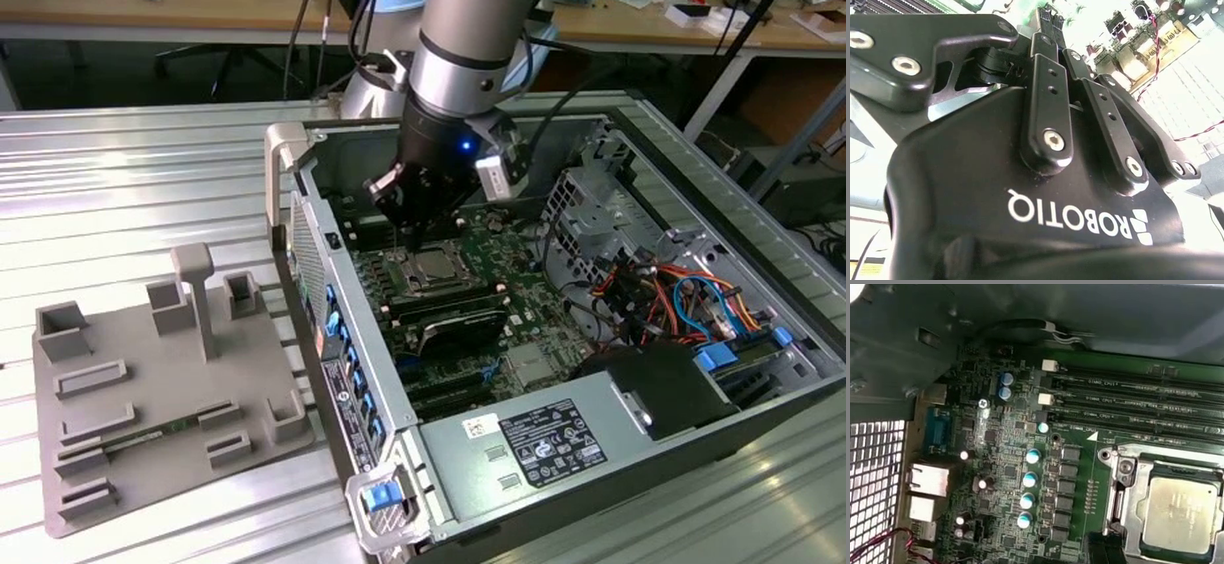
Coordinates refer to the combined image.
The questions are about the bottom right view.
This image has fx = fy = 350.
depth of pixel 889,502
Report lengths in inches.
about 8 in
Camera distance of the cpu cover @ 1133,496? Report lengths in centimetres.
about 21 cm
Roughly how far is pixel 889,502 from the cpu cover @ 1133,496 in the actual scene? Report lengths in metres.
about 0.14 m
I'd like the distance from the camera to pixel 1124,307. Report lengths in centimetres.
about 14 cm
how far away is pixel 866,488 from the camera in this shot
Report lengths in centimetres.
about 17 cm
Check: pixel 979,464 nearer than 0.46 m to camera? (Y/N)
Y
